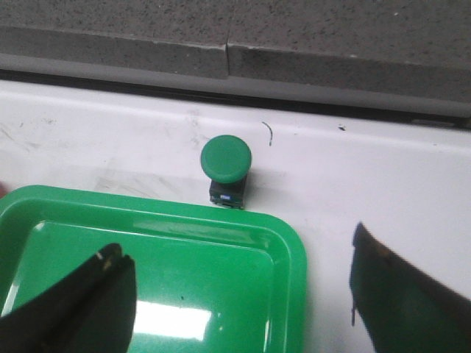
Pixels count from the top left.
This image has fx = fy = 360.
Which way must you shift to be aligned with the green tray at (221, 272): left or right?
left
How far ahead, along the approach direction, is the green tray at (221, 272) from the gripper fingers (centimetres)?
15.3
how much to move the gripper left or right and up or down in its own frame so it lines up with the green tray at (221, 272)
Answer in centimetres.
left by 1.4, then down by 11.6
